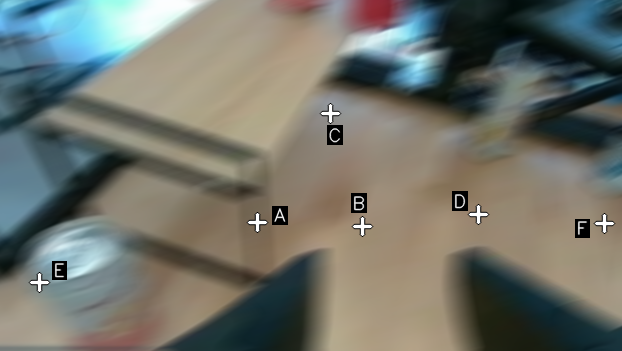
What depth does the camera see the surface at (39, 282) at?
293 mm
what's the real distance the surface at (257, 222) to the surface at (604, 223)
467 mm
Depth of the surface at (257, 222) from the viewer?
354 mm
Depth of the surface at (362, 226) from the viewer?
491 mm
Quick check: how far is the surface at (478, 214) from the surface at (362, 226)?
155 mm
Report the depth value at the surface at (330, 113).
645 mm
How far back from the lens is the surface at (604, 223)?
516 mm
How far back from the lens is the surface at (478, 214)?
515 mm
